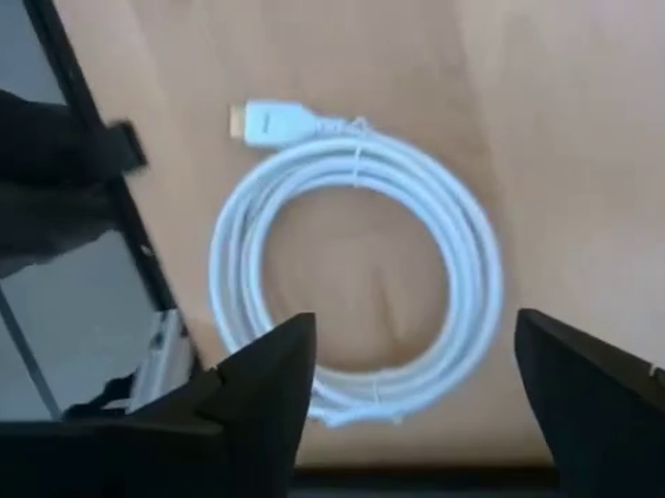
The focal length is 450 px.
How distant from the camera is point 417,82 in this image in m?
0.180

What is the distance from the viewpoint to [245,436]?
0.064 metres

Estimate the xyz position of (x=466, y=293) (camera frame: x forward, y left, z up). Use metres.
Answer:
(0.187, -0.057, -0.019)

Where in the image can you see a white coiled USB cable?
(355, 262)

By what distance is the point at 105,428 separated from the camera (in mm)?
37

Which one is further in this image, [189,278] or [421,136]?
[189,278]

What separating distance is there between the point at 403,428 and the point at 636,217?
0.153 meters

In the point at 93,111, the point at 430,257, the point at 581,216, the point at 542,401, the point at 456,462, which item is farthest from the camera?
the point at 93,111

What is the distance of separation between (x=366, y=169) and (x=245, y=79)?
0.241ft

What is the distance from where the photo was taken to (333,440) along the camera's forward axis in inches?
10.19

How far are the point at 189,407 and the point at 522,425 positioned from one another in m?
0.194

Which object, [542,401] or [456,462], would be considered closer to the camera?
[542,401]

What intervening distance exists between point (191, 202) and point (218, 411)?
0.198 m

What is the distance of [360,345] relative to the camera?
0.756ft

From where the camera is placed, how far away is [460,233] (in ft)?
0.595

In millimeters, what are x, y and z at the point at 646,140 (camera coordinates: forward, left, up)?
(154, -115, 40)

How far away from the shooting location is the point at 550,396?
0.277 feet

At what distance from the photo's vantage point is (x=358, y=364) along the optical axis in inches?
9.26
